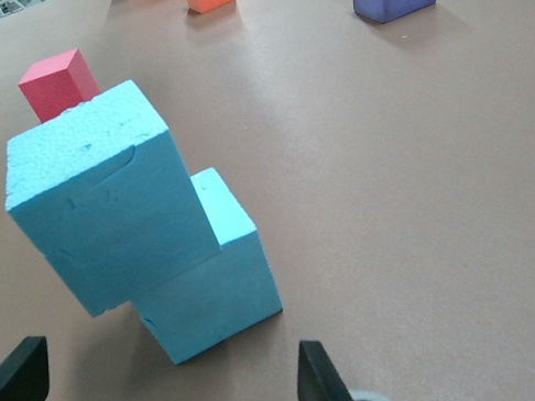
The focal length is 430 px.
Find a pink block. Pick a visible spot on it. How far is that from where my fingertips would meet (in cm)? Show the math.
Where the fingertips would meet: at (177, 348), depth ~ 16.4 cm
Pink block: at (59, 82), depth ~ 45.6 cm
Forward = object depth - fingertip depth = 45.6 - 16.4 = 29.2 cm
Right of the fingertips ~ -14.5 cm
Down from the fingertips ~ -17.9 cm
Total distance = sqrt(forward**2 + right**2 + down**2) = sqrt(29.2**2 + (-14.5)**2 + (-17.9)**2) = 37.2 cm
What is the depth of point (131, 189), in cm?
14.9
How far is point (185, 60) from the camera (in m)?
0.52
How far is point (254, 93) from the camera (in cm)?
40.5
